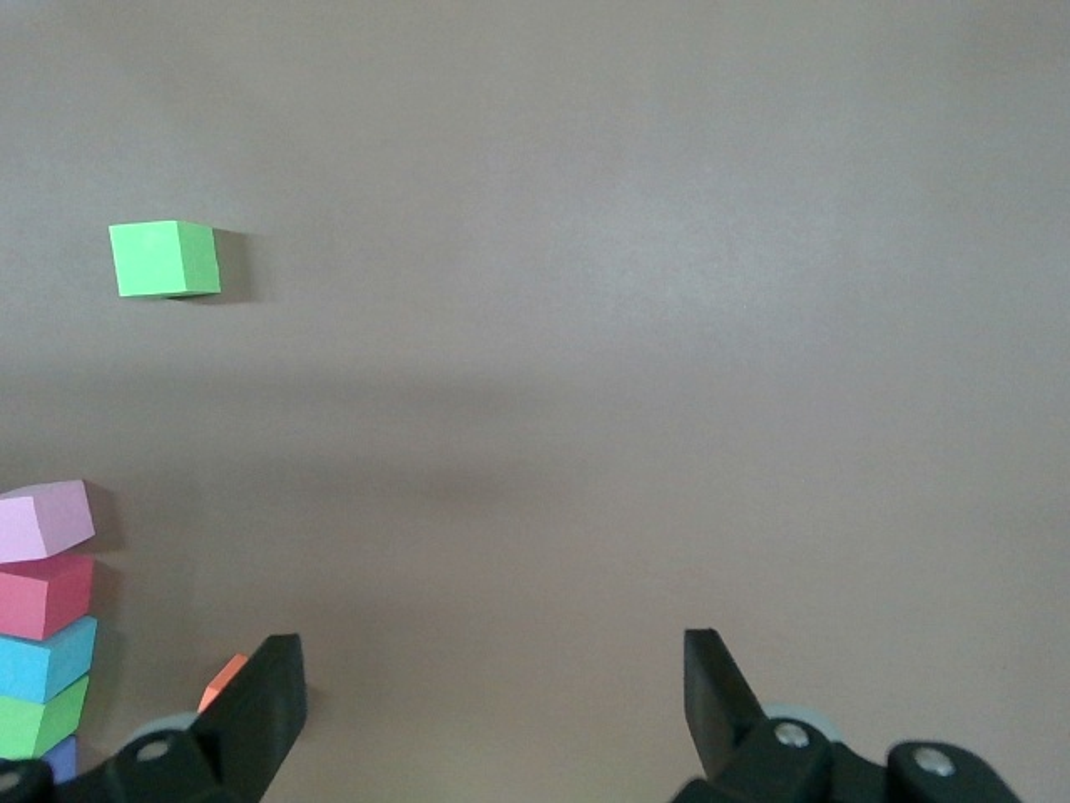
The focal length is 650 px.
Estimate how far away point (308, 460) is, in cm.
63.3
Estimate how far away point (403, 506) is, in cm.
63.4
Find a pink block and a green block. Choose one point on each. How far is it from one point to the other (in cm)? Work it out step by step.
Pink block: at (45, 519), depth ≈ 60.1 cm
Green block: at (164, 258), depth ≈ 55.2 cm
Gap across the image ≈ 27.2 cm
Depth gap = 60.1 - 55.2 = 4.9 cm
Straight-line distance = √(gap across the image² + depth gap²) = √(27.2² + 4.9²) = 27.6 cm
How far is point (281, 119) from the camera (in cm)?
58.6
